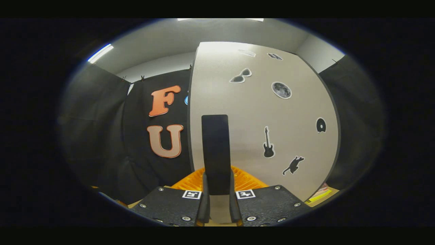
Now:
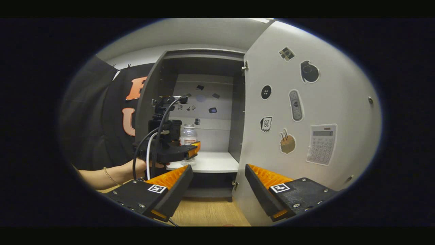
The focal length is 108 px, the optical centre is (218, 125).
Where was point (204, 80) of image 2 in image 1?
hidden
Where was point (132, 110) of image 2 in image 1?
[160, 128]
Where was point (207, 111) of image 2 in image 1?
hidden
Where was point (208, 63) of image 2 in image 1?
hidden
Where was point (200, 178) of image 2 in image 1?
hidden
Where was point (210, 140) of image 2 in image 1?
hidden
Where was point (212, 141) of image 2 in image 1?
hidden
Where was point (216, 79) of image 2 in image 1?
hidden
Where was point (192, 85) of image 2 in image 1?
hidden
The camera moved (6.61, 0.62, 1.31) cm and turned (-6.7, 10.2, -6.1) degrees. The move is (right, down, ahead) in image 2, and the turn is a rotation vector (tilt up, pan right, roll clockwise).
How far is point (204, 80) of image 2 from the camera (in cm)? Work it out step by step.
Match in image 1: hidden, so can't triangulate
Depth by eye ~ 57.4 cm
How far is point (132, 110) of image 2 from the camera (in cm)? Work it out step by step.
Match in image 1: (160, 128)
Lens distortion: too large to triangulate
Depth by eye ~ 61.6 cm
